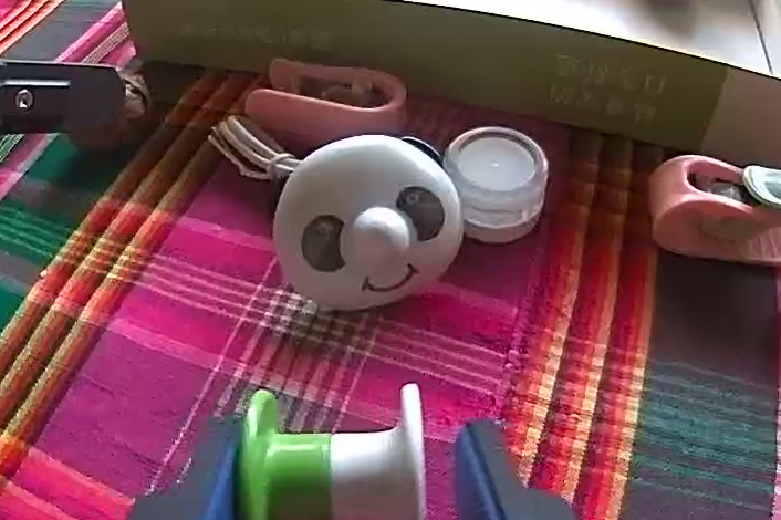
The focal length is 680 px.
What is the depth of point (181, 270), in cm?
17.8
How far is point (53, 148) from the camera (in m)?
0.219
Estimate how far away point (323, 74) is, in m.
0.203
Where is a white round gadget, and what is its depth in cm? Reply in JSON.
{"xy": [370, 225], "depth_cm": 15.2}
